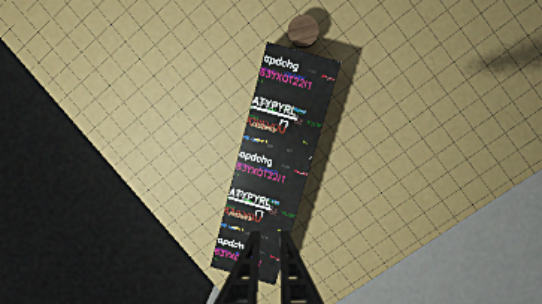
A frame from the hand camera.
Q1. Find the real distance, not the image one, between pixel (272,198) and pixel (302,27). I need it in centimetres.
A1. 18.5 centimetres

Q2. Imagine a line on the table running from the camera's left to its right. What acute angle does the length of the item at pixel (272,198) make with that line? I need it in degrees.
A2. 75°

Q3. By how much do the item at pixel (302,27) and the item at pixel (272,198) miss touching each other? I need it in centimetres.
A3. 0.5 centimetres

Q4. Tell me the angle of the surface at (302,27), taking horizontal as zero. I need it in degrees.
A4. 0°

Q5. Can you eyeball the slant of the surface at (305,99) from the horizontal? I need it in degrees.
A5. 0°

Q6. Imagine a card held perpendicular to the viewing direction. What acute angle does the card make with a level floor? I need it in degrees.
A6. 14°

